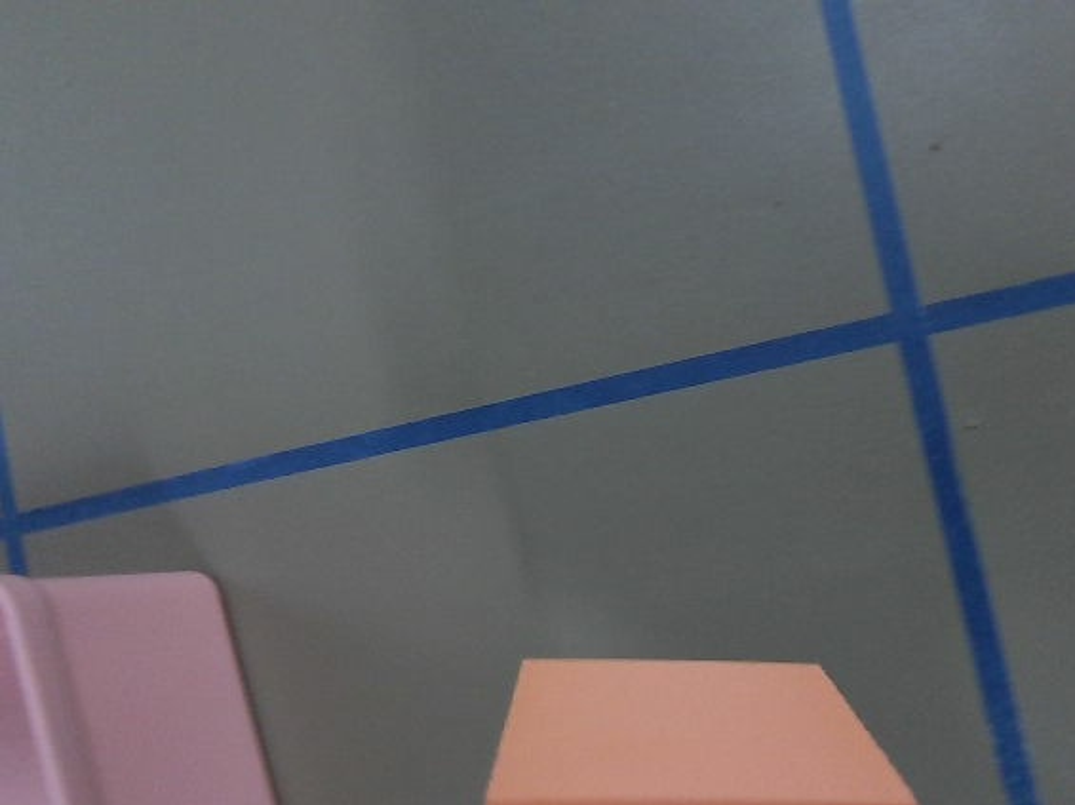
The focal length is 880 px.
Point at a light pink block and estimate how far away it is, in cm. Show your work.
Location: (661, 788)
Edges: (489, 786), (906, 786)
Apparent size = 906 - 489 = 417 px
Real size: about 5.4 cm
Depth = focal length * real size / apparent size = 880 * 5.4 / 417 = 11.4 cm
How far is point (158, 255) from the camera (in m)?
0.374
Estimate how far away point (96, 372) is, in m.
0.382
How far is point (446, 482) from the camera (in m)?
0.340
